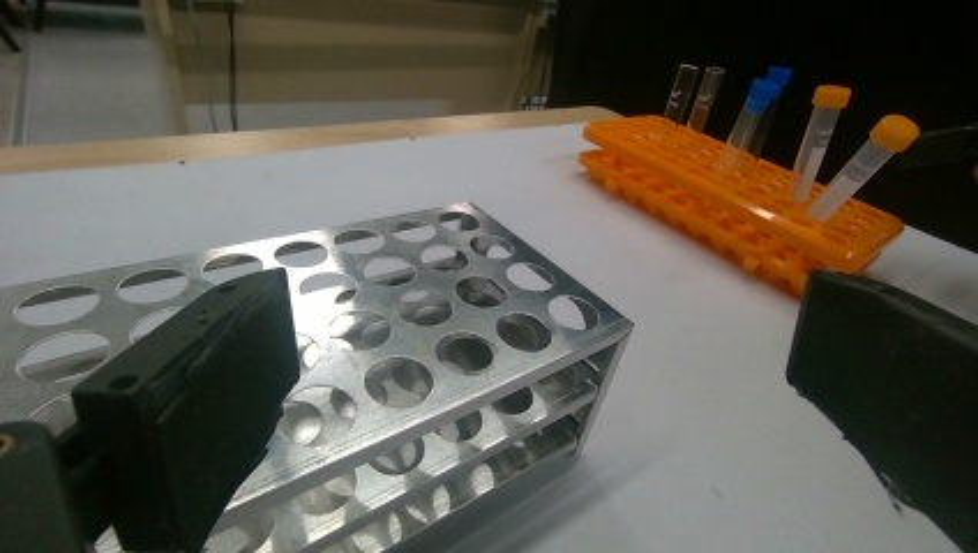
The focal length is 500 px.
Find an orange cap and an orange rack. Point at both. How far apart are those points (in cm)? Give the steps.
Orange cap: pixel (893, 132), depth ≈ 30.8 cm
Orange rack: pixel (732, 208), depth ≈ 36.8 cm
Offset across the image ≈ 8.2 cm
Depth offset = 36.8 − 30.8 = 6.0 cm
Distance = √(offset across the image² + depth offset²) = √(8.2² + 6.0²) = 10.2 cm
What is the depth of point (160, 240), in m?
0.290
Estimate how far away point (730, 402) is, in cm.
26.2
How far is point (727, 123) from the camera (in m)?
1.243
